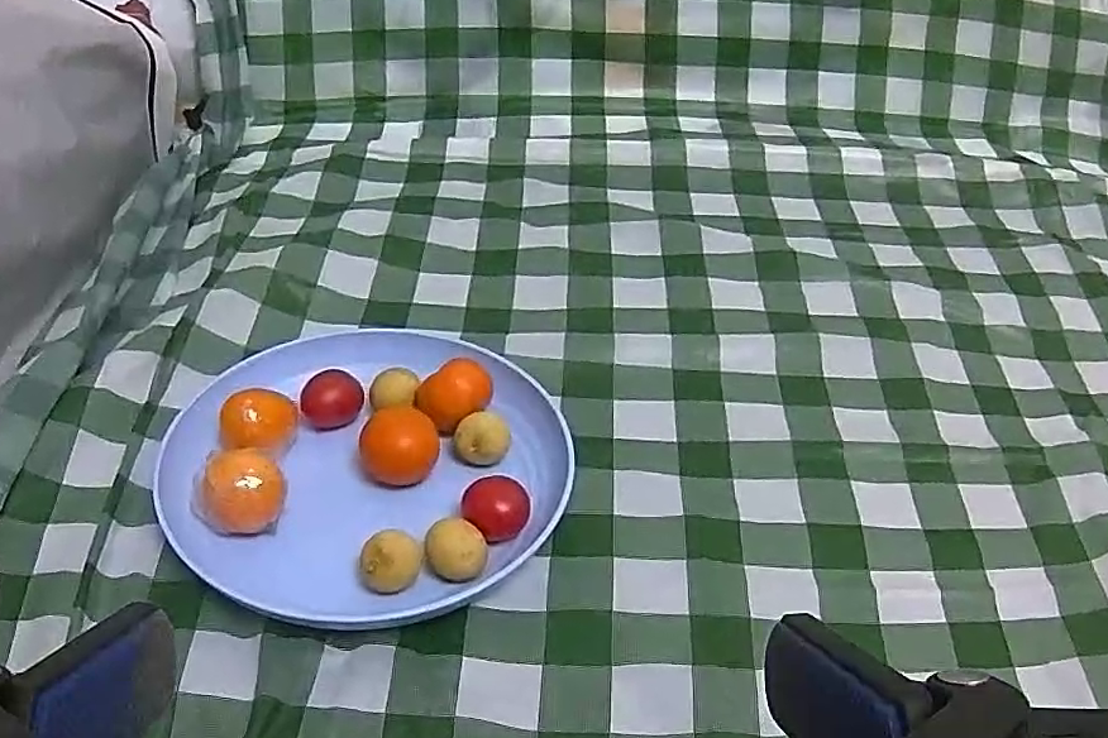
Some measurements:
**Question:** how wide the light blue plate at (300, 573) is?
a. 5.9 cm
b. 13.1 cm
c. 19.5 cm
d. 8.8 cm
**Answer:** c.

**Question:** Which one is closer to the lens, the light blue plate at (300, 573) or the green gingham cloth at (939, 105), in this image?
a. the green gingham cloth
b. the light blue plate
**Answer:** b.

